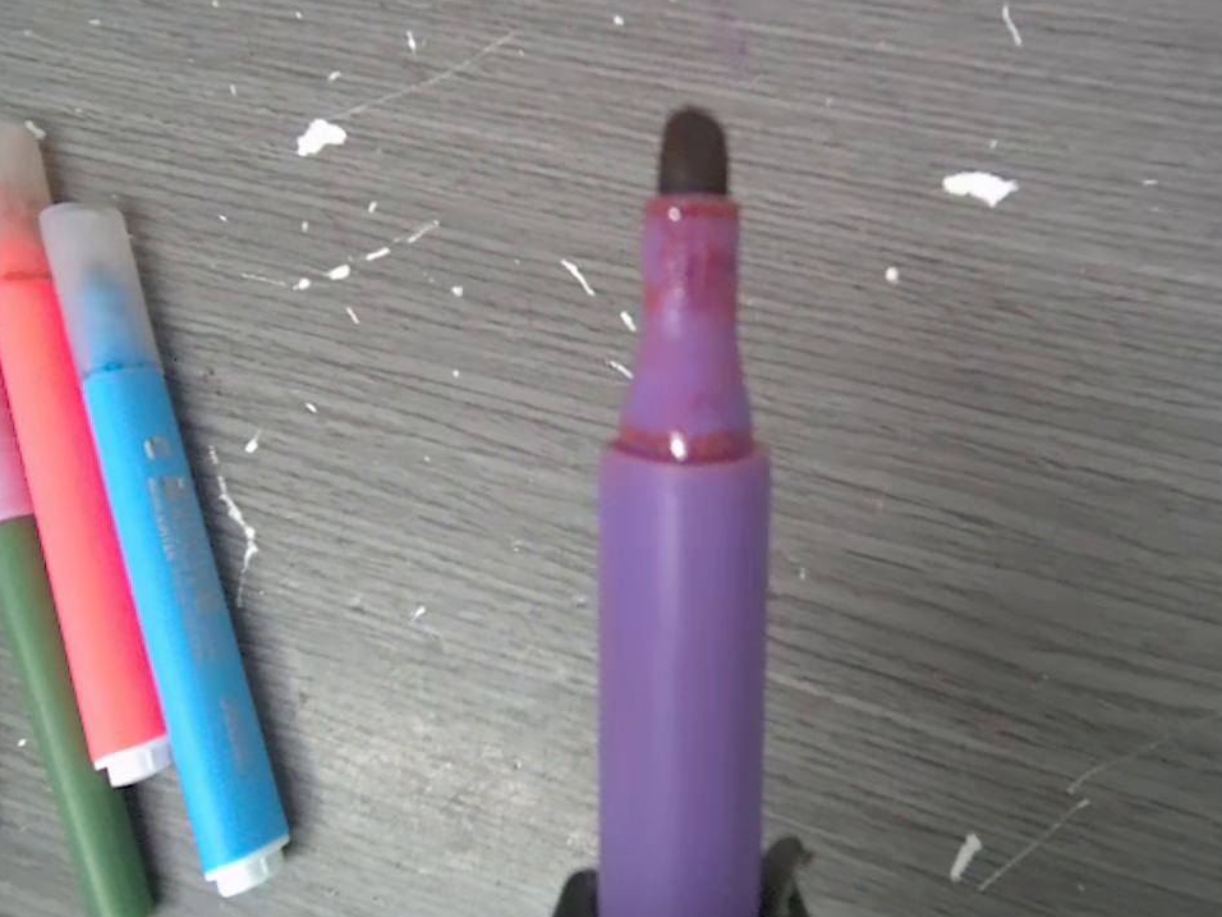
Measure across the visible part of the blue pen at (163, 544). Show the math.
Physical size ≈ 13.4 cm
Edge pixels: (72, 203), (255, 885)
Size in pixels = sqrt((255 - 72)^2 + (885 - 203)^2) = 706 px
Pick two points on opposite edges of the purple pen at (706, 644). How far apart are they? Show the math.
Physical size ≈ 1.3 cm
Edge pixels: (600, 644), (765, 645)
Size in pixels = sqrt((765 - 600)^2 + (645 - 644)^2) = 165 px
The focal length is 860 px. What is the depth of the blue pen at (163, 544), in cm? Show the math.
Distance from the camera = focal length * physical size / size in pixels = 860 * 13.4 / 706 = 16.3 cm
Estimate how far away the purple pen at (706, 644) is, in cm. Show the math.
Distance from the camera = focal length * physical size / size in pixels = 860 * 1.3 / 165 = 6.8 cm
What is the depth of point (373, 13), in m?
0.185
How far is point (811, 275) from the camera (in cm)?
16.6
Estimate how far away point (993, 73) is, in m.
0.164
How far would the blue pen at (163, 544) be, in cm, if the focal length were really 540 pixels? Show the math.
Distance from the camera = focal length * physical size / size in pixels = 540 * 13.4 / 706 = 10.2 cm
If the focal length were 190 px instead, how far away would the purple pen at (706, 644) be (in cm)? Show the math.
Distance from the camera = focal length * physical size / size in pixels = 190 * 1.3 / 165 = 1.5 cm
